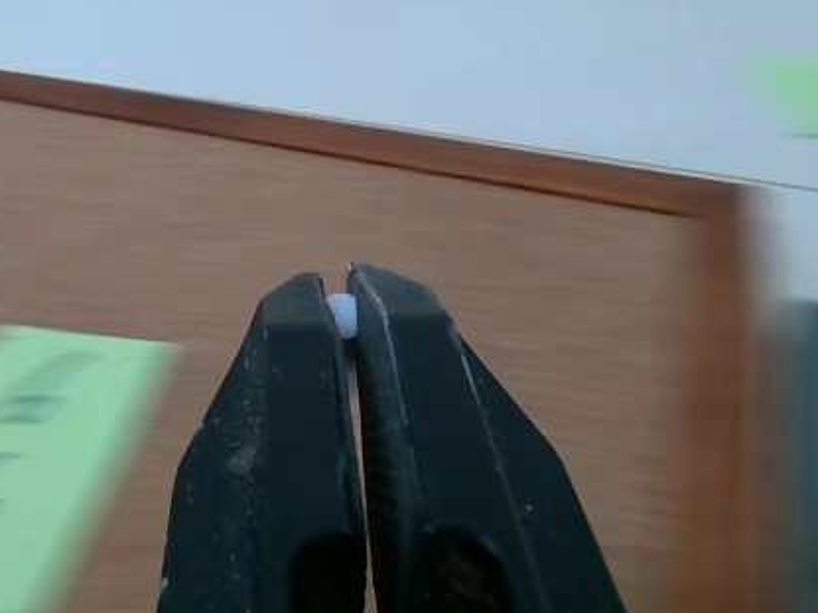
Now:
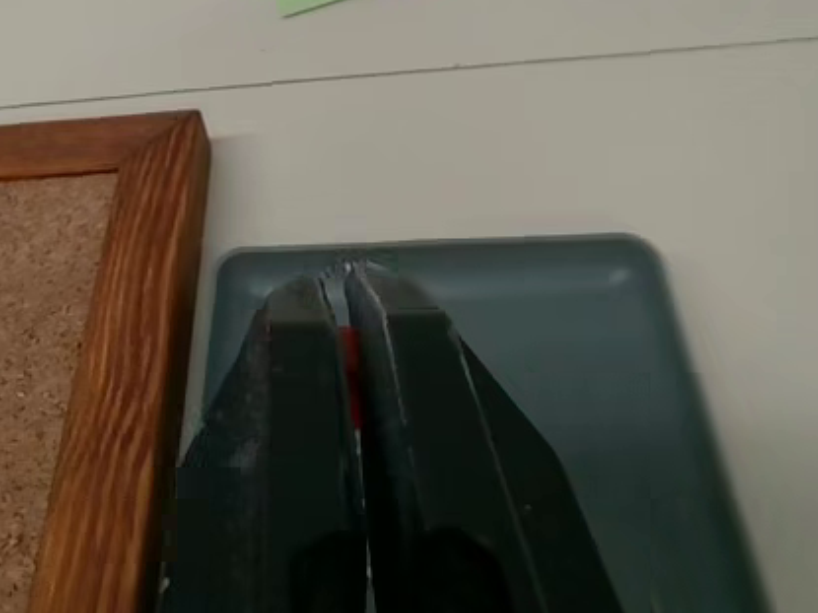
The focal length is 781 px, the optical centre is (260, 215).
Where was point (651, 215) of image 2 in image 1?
out of view
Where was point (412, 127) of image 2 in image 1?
out of view
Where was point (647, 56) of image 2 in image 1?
out of view
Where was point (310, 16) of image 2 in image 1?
out of view
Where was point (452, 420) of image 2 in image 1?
on the gripper
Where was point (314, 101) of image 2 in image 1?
out of view
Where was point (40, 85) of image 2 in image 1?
[570, 138]
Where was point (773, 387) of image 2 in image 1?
out of view
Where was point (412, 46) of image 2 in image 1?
out of view
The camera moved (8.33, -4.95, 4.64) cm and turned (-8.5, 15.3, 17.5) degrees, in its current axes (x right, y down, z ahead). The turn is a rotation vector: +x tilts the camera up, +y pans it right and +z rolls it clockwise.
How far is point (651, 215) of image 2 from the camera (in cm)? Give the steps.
In image 1: out of view, so can't triangulate
Estimated depth ≈ 17.7 cm
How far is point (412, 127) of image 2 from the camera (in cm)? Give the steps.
In image 1: out of view, so can't triangulate
Estimated depth ≈ 20.7 cm
